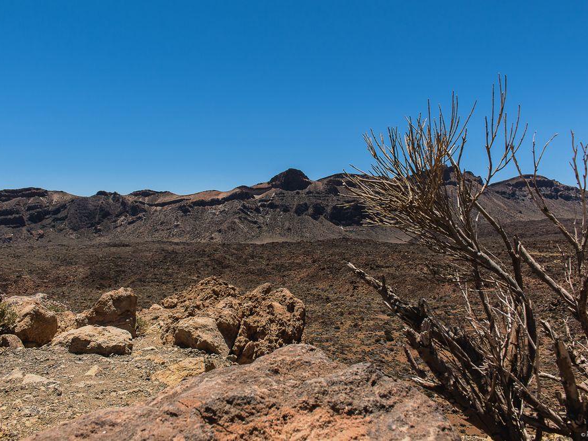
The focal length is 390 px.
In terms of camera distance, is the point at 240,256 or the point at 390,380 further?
the point at 240,256

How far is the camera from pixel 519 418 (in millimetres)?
2642

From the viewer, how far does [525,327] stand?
266 centimetres

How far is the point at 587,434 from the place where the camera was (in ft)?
8.05

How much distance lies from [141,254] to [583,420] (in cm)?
4479

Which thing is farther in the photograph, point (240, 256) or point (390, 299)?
point (240, 256)

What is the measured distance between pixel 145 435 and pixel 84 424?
373mm

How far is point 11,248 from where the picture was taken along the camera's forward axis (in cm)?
5159

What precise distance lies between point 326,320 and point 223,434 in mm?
15169

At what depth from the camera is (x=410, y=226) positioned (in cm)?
336

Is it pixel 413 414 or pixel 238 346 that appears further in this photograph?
pixel 238 346

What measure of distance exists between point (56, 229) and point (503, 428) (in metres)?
86.3

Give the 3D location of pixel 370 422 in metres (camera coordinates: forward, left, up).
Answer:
(2.05, -0.40, -1.05)

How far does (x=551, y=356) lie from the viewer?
406 inches

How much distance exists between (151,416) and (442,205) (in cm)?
252

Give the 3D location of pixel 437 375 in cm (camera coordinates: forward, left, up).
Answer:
(291, -106, -114)

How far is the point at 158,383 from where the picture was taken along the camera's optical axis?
18.7ft

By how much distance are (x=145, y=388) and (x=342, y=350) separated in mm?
7936

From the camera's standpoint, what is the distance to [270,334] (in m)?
7.32

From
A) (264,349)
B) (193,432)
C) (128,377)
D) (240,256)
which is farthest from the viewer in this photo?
(240,256)

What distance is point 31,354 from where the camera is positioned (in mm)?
6215

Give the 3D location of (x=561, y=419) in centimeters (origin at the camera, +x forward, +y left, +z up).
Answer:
(260, -175, -131)

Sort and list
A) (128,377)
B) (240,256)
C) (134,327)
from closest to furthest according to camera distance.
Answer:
(128,377)
(134,327)
(240,256)
